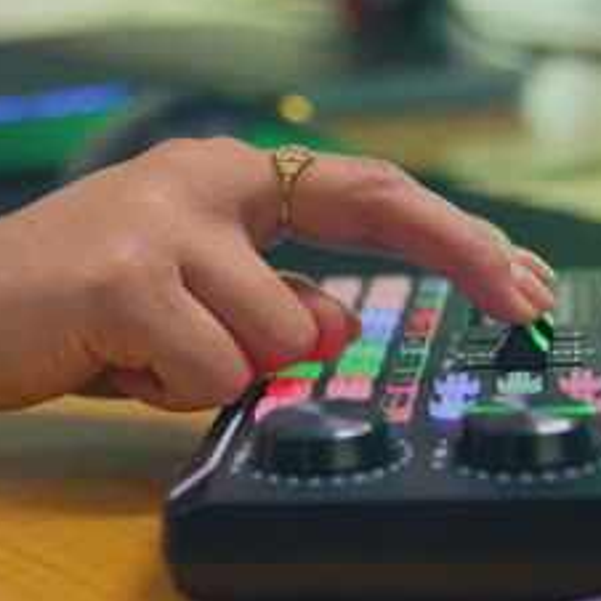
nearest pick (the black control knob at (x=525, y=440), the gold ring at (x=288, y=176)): the black control knob
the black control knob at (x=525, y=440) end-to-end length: 2.6 centimeters
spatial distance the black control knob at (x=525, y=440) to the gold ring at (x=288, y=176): 11.3 centimeters
